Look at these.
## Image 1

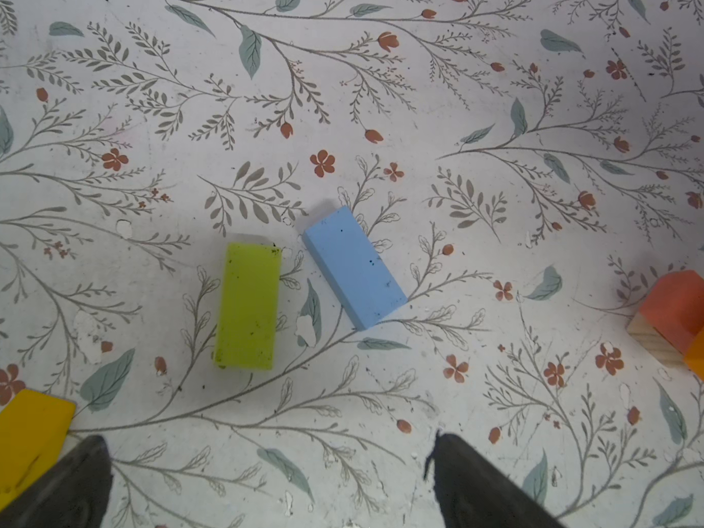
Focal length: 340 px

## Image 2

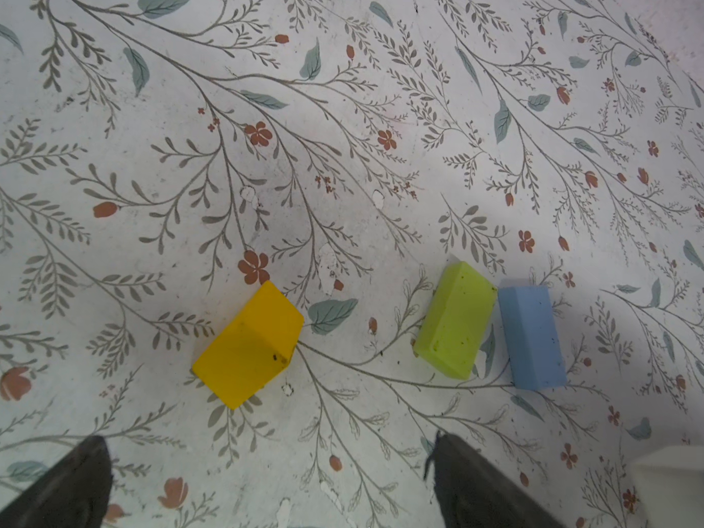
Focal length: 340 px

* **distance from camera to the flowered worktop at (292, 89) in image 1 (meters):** 0.226
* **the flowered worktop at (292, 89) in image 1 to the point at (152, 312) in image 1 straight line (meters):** 0.160
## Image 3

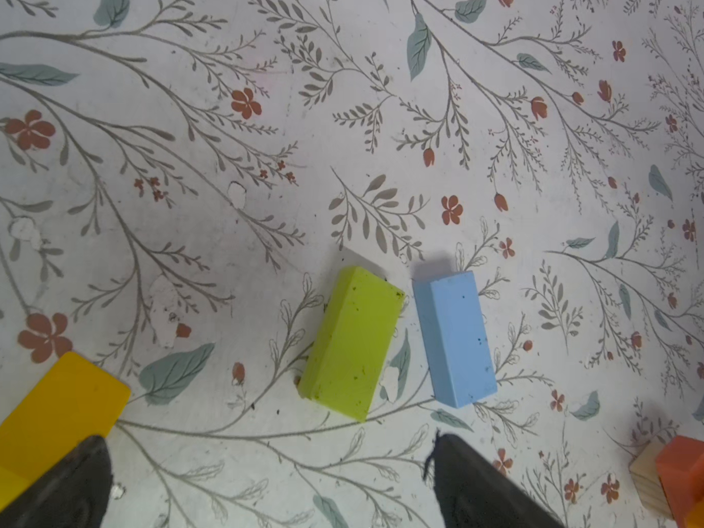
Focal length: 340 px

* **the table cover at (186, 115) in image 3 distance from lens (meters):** 0.143
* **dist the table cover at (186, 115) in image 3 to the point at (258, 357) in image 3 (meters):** 0.108
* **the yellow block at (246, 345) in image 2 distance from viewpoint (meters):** 0.148
